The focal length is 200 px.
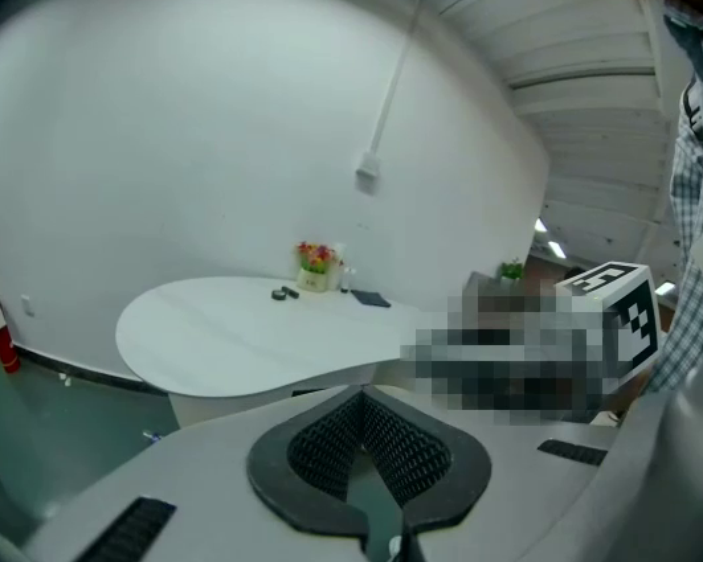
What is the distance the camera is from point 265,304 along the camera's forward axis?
59.9cm

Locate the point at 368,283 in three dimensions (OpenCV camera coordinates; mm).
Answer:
(90, 14, 1032)

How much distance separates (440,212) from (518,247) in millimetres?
1101

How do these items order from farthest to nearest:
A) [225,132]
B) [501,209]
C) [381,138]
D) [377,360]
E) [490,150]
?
[501,209] > [490,150] > [381,138] > [225,132] > [377,360]

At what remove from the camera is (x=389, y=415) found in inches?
3.13

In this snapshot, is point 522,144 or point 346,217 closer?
point 346,217

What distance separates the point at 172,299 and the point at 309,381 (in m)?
0.451

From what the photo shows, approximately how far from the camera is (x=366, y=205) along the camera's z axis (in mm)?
902

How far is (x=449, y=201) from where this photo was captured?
1.062 m

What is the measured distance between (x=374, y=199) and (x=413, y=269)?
457 millimetres

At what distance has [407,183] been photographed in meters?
0.936

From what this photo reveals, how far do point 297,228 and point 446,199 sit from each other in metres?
0.850

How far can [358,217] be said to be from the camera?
90.7 cm

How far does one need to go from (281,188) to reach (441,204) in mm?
853

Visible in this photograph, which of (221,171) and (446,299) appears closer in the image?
(221,171)

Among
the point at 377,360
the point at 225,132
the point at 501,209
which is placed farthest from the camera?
the point at 501,209

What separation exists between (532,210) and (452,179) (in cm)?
119.0

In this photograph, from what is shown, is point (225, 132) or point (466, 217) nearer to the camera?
point (225, 132)

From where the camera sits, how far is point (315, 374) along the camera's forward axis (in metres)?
0.373

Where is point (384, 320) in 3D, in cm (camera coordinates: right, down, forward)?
(12.6, 15.2, 74.5)

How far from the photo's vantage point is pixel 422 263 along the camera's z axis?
1.124m

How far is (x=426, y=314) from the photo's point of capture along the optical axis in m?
0.970

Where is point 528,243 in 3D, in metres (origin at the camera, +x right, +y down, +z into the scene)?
(1.731, -0.380, 1.549)
